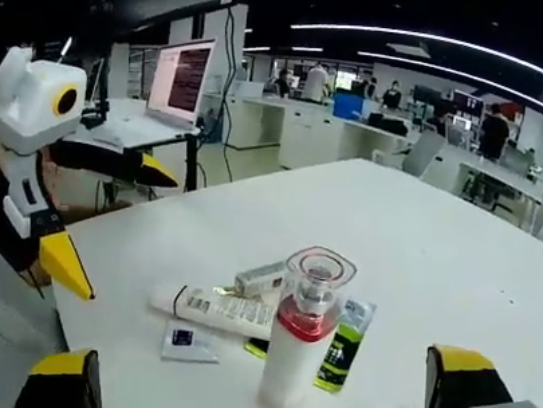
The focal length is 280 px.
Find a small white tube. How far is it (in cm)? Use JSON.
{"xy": [244, 317], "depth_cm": 30.8}
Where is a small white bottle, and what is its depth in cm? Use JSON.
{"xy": [310, 303], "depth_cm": 17.5}
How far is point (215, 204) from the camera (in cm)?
61.3
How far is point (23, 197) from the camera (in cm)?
14.9
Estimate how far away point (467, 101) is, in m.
3.475
